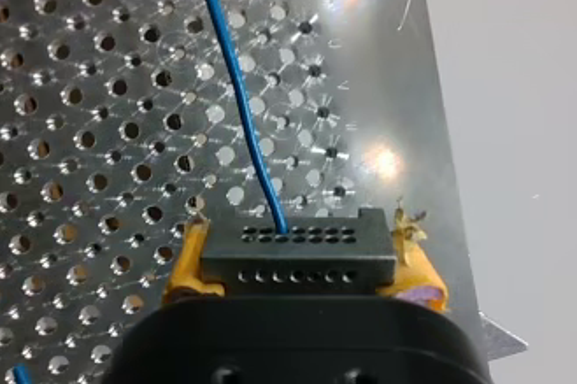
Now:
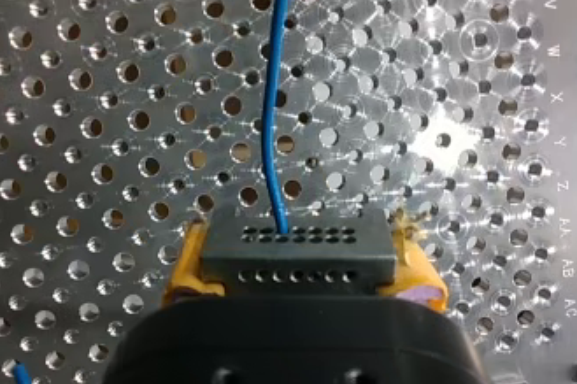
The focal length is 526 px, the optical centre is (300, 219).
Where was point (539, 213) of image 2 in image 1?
hidden
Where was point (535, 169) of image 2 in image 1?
hidden
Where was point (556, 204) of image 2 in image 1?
hidden
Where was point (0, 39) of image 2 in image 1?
out of view
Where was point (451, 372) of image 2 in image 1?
on the gripper
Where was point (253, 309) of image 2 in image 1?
on the gripper
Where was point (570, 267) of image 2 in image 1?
hidden
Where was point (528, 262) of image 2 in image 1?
hidden
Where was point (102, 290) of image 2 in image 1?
out of view
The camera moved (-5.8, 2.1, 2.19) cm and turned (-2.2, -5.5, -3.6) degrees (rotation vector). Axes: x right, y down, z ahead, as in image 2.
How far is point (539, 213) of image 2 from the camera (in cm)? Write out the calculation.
Match in image 1: hidden, so can't triangulate
Estimated depth ≈ 24.9 cm
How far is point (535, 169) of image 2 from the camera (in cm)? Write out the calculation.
Match in image 1: hidden, so can't triangulate
Estimated depth ≈ 24.5 cm
